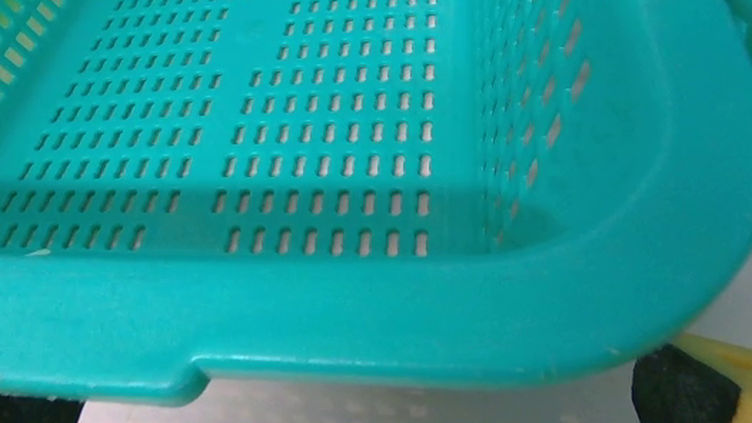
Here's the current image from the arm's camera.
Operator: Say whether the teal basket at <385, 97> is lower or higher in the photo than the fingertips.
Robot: higher
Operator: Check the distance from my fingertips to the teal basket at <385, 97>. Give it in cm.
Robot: 13 cm
